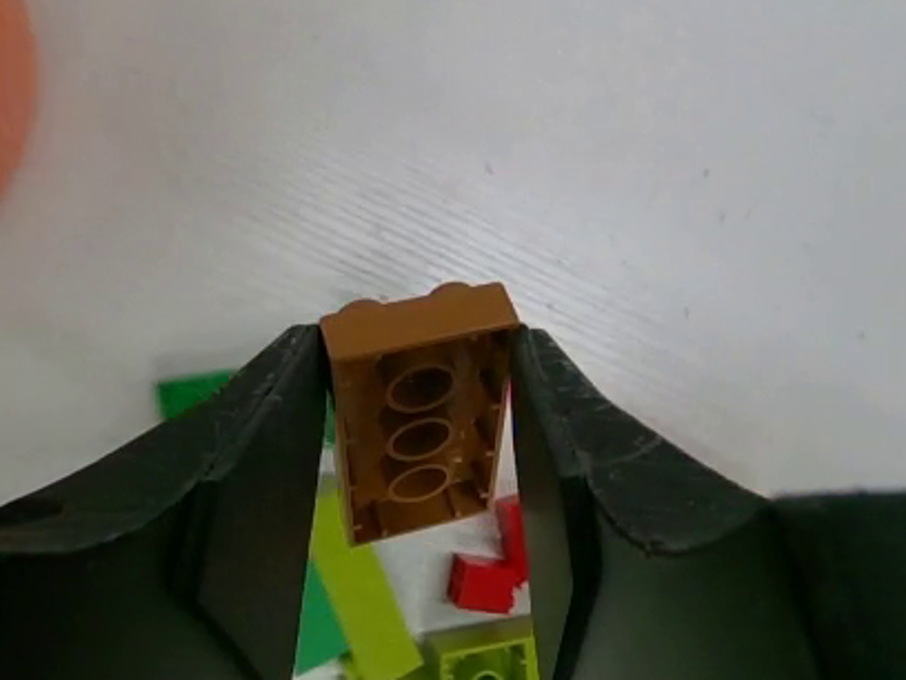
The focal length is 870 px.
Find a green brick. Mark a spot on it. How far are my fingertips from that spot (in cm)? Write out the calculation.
Where the fingertips would meet: at (414, 347), depth ≈ 14.9 cm
Green brick: at (385, 652), depth ≈ 27.6 cm
Ahead = object depth − fingertip depth = 27.6 − 14.9 = 12.7 cm
Right of the fingertips ≈ -1.4 cm
Down from the fingertips ≈ 11.1 cm
Distance = √(ahead² + right² + down²) = √(12.7² + (-1.4)² + 11.1²) = 16.9 cm
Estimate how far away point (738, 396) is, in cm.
35.5
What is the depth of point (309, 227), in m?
0.313
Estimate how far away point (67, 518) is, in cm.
7.0
